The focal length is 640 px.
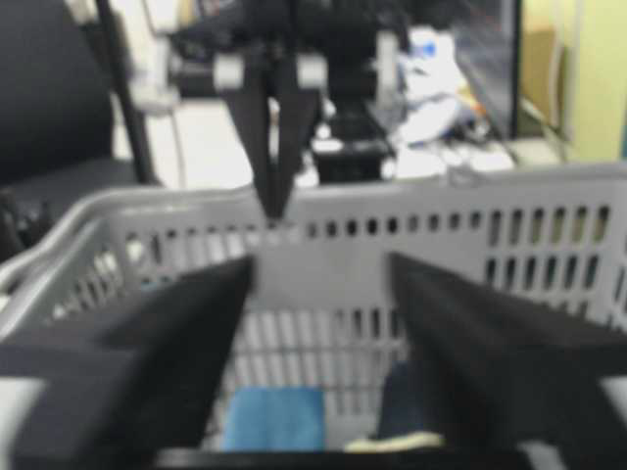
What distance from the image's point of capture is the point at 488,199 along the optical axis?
1.673 feet

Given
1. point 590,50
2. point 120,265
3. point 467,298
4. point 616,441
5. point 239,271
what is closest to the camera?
point 616,441

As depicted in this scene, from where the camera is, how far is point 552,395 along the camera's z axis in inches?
3.07

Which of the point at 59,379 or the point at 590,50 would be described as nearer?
the point at 59,379

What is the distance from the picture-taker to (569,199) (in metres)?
0.504

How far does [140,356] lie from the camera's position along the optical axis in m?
0.086

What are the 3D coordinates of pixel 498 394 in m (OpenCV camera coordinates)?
(0.026, 0.021, 0.089)

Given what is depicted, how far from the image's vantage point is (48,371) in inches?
3.18

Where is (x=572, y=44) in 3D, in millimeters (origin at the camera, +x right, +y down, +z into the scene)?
(1176, -893, 2840)

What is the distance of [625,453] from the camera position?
78mm

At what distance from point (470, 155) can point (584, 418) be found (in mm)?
1305

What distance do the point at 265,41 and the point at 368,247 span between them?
0.230 m

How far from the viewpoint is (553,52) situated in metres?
2.981

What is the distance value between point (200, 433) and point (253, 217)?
0.411m

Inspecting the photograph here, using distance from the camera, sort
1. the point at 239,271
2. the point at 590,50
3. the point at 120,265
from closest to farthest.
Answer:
the point at 239,271
the point at 120,265
the point at 590,50

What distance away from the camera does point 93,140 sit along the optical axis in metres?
2.142

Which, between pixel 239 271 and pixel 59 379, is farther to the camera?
pixel 239 271

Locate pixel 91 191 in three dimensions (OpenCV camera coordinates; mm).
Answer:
(-671, -163, 1961)

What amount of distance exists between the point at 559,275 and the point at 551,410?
1.597ft

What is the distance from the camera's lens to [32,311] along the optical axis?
0.407 metres

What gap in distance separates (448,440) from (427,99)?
1600 mm

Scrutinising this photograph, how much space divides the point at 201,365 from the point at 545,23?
10.619ft

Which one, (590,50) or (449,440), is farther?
(590,50)
